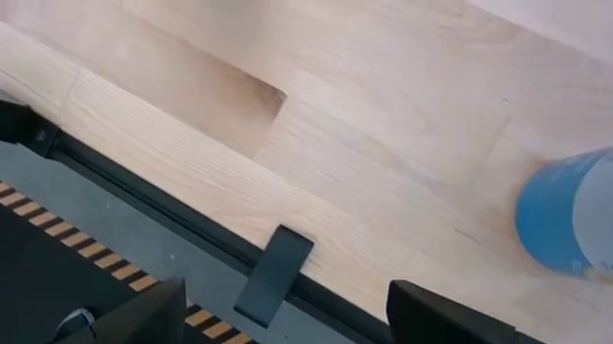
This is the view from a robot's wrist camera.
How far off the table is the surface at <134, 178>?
0.0 inches
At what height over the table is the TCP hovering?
5.5 inches
